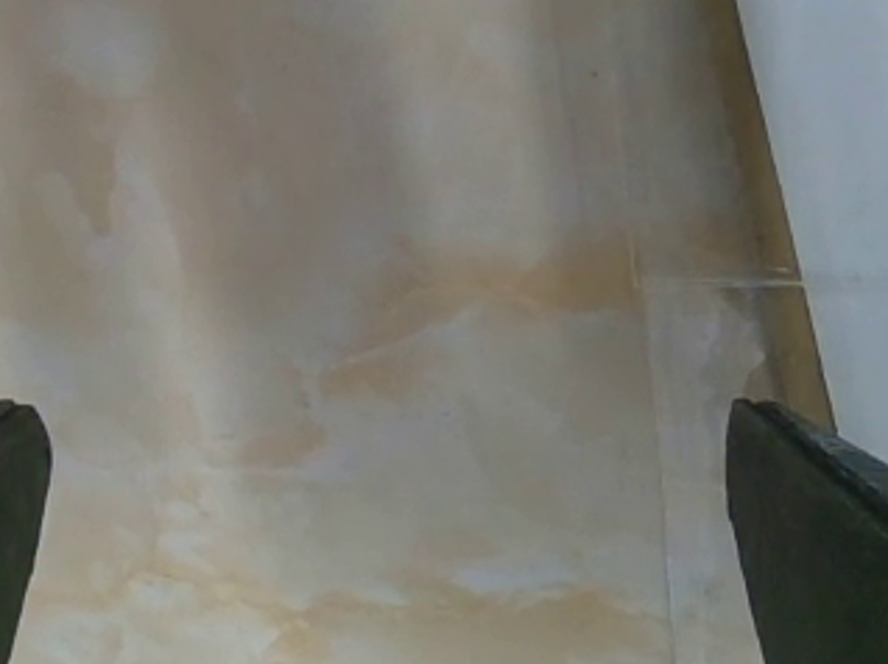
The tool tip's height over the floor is 1.8 cm.
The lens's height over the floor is 14.7 cm.
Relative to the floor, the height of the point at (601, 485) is 0.0 cm.
